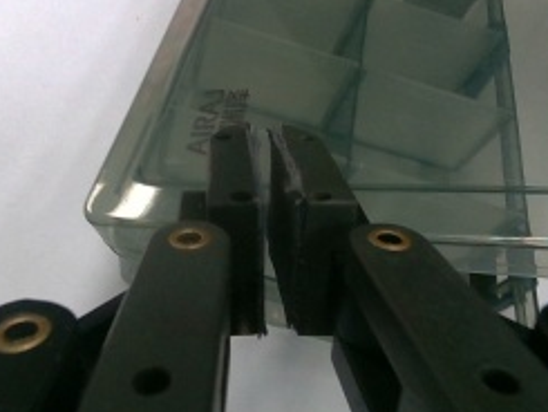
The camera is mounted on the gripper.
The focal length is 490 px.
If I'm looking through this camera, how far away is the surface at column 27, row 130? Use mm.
185 mm
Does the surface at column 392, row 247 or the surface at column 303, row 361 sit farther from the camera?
the surface at column 303, row 361
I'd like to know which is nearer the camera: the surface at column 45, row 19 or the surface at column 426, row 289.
the surface at column 426, row 289
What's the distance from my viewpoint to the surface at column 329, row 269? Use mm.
89 mm
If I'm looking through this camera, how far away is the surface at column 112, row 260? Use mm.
166 mm
